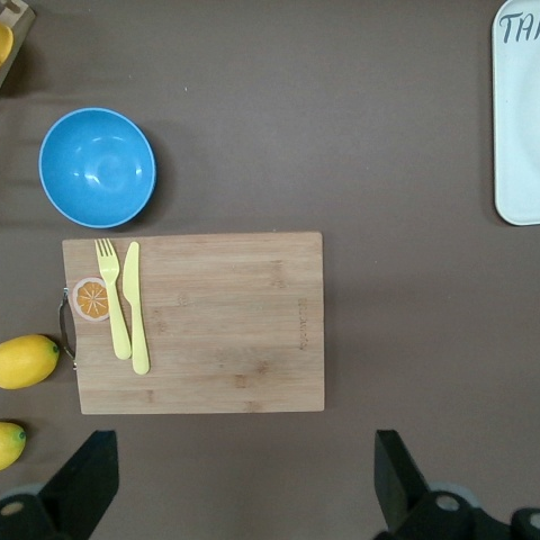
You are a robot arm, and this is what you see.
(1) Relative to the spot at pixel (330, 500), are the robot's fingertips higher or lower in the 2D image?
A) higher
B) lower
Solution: A)
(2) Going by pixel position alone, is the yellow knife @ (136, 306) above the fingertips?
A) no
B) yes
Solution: B)
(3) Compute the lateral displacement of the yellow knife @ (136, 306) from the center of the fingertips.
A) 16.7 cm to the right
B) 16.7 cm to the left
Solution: B)
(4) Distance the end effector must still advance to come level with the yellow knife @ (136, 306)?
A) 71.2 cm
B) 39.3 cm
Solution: B)
